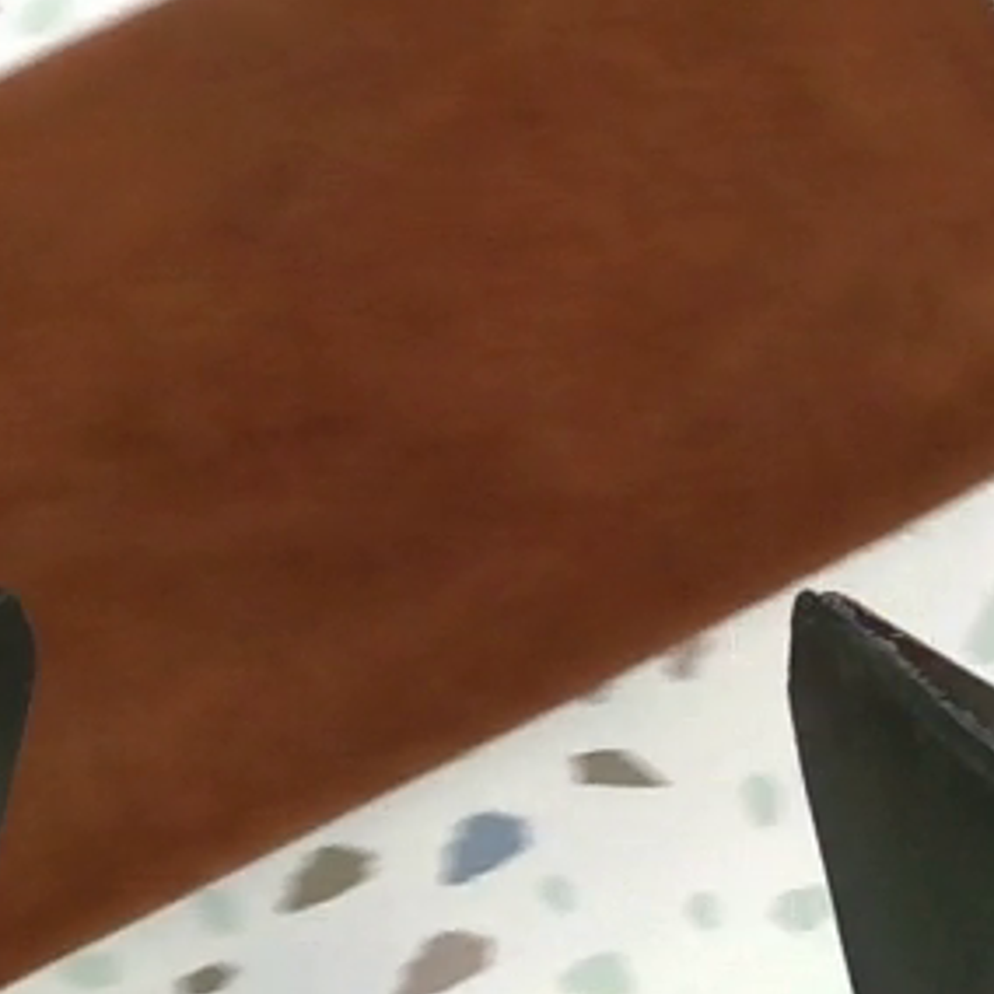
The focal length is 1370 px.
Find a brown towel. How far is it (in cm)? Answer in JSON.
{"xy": [460, 299], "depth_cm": 25.3}
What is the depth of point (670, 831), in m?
0.281
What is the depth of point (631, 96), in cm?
25.3
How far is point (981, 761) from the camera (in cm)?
9.6
